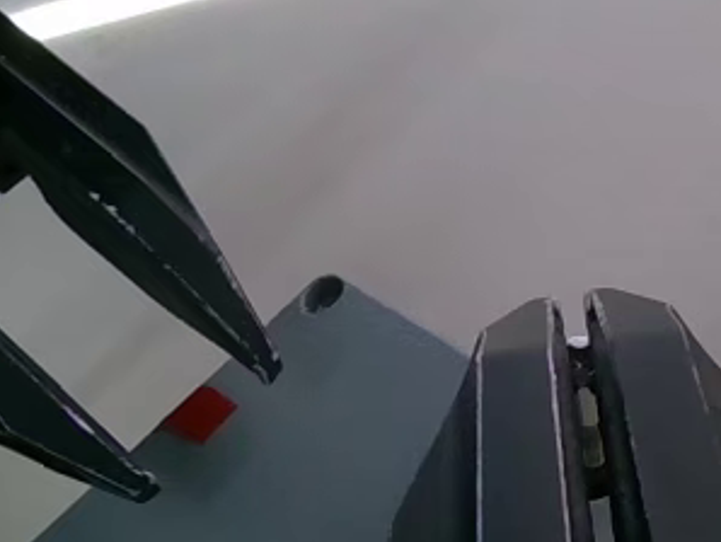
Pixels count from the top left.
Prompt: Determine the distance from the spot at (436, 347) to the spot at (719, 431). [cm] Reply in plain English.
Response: The Euclidean distance from the spot at (436, 347) to the spot at (719, 431) measures 7 centimetres.

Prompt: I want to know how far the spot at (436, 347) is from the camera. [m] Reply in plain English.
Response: The camera sees the spot at (436, 347) at a depth of 0.14 metres.

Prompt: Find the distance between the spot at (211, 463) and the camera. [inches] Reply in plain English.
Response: The distance from the camera to the spot at (211, 463) is 5 inches.

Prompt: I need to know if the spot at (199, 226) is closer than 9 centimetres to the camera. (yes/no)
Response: No

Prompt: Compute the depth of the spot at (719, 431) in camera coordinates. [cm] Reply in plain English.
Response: The distance between the lens and the spot at (719, 431) is 7 centimetres.

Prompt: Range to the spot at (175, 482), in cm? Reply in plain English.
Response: From the viewpoint of this photo, the spot at (175, 482) is 14 centimetres away.

